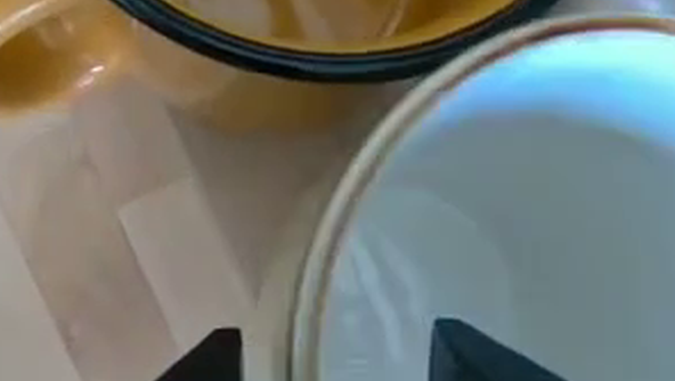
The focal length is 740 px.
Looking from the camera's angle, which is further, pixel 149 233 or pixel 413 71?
pixel 149 233

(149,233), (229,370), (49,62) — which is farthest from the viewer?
(149,233)

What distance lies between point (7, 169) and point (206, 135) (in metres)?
0.09

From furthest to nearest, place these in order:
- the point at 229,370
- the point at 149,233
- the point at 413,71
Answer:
the point at 149,233 > the point at 413,71 > the point at 229,370

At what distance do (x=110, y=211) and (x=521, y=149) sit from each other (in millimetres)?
245

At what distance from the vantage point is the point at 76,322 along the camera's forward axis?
32.7cm

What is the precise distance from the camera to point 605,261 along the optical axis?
0.14 meters

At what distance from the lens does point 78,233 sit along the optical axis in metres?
0.33

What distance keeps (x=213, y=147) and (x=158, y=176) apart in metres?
0.03

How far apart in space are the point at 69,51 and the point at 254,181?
19.0 cm

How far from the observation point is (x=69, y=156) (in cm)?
33.4

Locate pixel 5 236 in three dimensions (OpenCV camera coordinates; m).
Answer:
(-0.151, 0.020, 0.324)

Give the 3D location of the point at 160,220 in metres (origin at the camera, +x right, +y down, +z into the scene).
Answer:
(-0.083, 0.014, 0.340)

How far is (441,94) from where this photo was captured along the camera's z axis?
0.11m

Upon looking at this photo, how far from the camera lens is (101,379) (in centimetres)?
32.7

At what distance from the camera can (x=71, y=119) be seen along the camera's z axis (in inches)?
13.21

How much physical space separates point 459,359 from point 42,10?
88 mm

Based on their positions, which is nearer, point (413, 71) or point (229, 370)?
point (229, 370)

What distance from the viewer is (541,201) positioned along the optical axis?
138 millimetres

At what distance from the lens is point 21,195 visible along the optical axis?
12.88 inches

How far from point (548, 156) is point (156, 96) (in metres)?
0.25

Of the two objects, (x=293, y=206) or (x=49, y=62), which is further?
(x=293, y=206)

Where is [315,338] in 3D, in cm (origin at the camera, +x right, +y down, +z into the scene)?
(-0.3, 2.0, 9.9)
